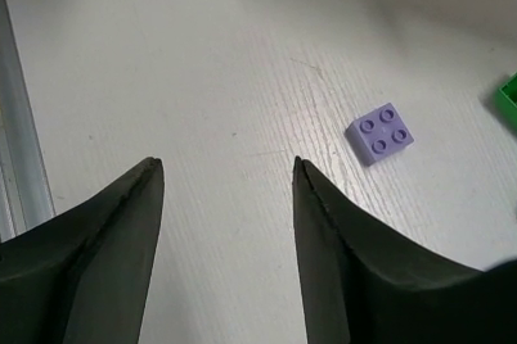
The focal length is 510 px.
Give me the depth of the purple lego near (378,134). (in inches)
13.5 inches
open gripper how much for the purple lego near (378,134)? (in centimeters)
3.7 centimeters
